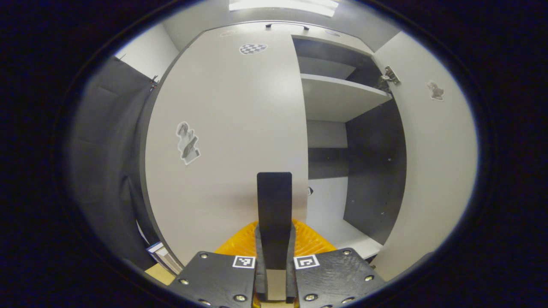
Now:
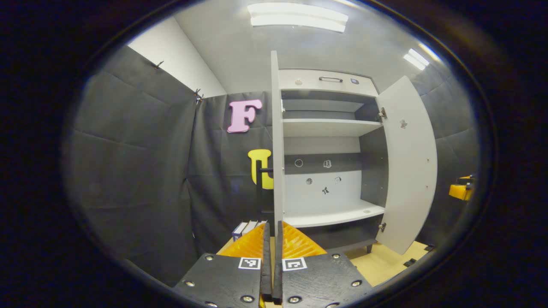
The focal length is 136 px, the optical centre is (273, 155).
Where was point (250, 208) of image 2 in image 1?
hidden
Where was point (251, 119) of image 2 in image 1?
hidden
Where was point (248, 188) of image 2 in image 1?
hidden
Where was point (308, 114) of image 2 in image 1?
hidden
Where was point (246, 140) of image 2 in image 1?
hidden
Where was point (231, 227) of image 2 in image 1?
hidden
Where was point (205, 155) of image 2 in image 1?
hidden
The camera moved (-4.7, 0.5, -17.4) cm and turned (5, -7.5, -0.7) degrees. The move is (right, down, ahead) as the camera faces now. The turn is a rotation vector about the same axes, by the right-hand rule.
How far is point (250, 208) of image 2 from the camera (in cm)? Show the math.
Same point in image 1: hidden, so can't triangulate
Depth ≈ 91.9 cm
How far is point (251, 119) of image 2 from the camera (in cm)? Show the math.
Same point in image 1: hidden, so can't triangulate
Depth ≈ 99.5 cm
